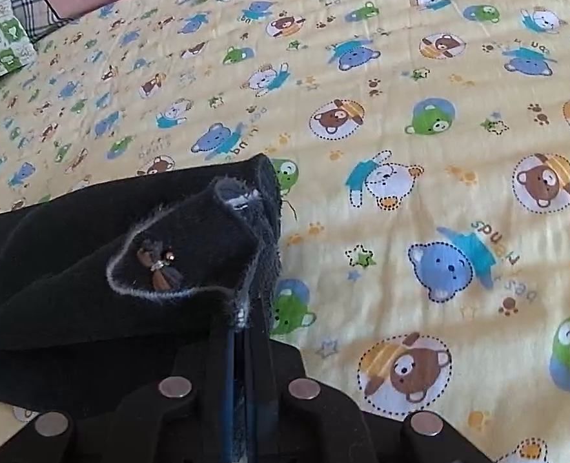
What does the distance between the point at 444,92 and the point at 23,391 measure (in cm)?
26.9

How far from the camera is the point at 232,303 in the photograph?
4.40 inches

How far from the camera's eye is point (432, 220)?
0.157 metres

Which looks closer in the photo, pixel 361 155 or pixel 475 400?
pixel 475 400

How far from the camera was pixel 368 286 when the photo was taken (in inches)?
5.97

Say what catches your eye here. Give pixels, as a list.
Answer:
- small beaded trinket (156, 265)

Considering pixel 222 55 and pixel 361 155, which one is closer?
pixel 361 155

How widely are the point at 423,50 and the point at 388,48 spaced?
0.024 m

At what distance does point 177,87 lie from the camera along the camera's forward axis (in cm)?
30.4

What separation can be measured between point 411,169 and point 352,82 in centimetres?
8.2

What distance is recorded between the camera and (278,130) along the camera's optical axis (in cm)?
22.6

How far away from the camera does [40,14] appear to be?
520 millimetres

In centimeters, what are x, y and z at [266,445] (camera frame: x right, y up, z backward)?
(-0.2, -4.1, -6.8)

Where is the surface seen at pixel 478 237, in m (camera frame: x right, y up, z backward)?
(0.077, -0.004, -0.145)

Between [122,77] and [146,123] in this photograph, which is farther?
[122,77]

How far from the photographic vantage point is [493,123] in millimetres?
173

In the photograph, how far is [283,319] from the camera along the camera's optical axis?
154 mm

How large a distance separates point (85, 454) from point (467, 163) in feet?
0.578
